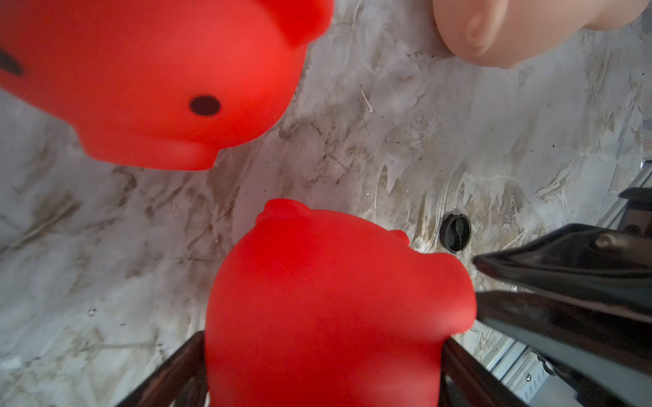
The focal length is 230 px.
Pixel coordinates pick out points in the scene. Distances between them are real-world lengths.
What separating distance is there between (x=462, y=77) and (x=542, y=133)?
0.143 metres

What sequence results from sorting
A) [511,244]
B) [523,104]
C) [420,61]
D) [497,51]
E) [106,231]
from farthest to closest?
[511,244]
[523,104]
[420,61]
[497,51]
[106,231]

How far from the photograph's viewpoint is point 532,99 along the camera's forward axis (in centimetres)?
24.8

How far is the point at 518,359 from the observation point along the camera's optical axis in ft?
0.996

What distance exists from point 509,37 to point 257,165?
0.167m

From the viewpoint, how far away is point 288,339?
0.227 feet

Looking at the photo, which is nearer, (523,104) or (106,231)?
(106,231)

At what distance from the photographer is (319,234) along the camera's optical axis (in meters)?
0.081

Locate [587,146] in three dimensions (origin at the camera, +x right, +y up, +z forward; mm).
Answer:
(359, 82, 309)

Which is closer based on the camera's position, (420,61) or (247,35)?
(247,35)

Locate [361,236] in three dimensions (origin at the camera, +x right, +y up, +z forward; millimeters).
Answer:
(14, -9, 83)

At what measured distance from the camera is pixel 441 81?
0.194 metres

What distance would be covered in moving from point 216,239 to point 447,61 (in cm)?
22.4

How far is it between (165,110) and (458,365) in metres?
0.109

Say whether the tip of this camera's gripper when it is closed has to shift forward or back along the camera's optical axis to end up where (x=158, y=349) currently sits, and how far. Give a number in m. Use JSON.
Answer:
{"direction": "forward", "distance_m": 0.039}

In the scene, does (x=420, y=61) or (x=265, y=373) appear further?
(x=420, y=61)

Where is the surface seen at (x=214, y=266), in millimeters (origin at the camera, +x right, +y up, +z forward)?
(-66, -32, 141)

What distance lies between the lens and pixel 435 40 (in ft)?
0.612

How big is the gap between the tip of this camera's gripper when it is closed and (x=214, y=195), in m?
0.096

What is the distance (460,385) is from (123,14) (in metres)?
0.119

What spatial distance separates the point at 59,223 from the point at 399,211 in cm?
20.9

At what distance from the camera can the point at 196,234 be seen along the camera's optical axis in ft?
0.441

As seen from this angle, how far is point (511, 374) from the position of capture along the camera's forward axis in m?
0.302

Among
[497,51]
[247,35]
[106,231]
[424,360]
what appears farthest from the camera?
[497,51]

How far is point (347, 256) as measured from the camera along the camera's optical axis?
0.077 m

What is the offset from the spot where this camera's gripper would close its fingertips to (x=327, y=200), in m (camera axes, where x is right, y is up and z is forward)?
(0.004, 0.058, 0.070)

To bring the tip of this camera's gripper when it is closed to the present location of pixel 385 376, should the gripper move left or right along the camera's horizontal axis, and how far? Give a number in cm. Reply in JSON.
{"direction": "right", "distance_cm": 1.9}
